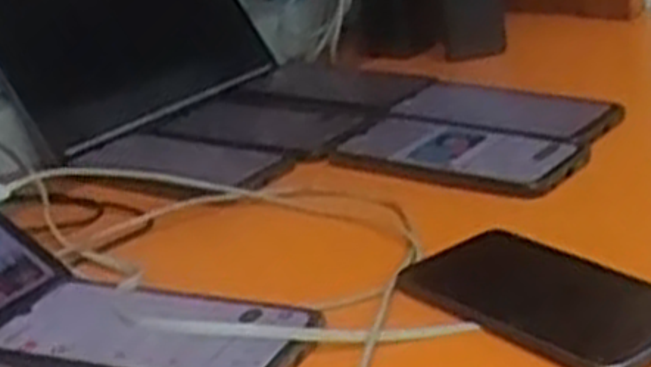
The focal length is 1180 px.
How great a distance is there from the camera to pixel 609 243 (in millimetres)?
1480

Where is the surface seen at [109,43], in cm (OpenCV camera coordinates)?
(-17.3, -11.2, 96.4)

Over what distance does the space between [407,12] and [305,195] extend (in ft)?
1.084

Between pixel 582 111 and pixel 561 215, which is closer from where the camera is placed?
pixel 582 111

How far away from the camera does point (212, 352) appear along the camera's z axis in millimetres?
567

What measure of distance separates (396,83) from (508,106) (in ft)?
0.378

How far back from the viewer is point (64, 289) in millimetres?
647

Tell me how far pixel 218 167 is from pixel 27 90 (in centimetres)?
18.3

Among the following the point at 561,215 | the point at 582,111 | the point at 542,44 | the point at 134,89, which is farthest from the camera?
the point at 561,215

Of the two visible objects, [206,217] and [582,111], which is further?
[582,111]

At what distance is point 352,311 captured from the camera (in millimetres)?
621

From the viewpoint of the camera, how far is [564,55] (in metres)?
1.184

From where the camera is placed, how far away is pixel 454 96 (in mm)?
938

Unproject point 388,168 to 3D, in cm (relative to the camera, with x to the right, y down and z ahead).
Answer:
(4.1, -1.0, 77.8)

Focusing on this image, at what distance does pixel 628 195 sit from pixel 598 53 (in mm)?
275

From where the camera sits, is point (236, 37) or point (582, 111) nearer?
point (582, 111)

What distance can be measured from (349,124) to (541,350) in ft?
1.144

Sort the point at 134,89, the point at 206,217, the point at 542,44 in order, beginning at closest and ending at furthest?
1. the point at 206,217
2. the point at 134,89
3. the point at 542,44

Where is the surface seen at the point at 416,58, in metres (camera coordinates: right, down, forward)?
(0.080, -0.110, 1.039)

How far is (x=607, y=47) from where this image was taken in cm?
113.6

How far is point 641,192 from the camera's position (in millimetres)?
1357

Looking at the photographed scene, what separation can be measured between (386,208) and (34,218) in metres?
0.232

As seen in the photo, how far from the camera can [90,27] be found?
95.8 centimetres
